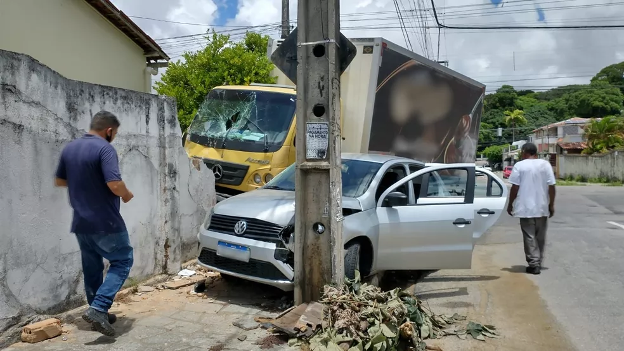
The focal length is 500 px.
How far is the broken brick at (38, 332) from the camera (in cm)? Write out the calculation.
Edges: (20, 336), (61, 325)
Physical span ≈ 33.9 cm
Span in the image = √((61 - 20)² + (336 - 325)²) = 42 px
Depth = focal length · physical span / span in the image = 500 · 33.9 / 42 = 403.6 cm
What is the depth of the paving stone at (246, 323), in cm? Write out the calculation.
Edges: (232, 322), (260, 325)
Physical span ≈ 26.3 cm
Span in the image = √((260 - 232)² + (325 - 322)²) = 28 px
Depth = focal length · physical span / span in the image = 500 · 26.3 / 28 = 469.6 cm
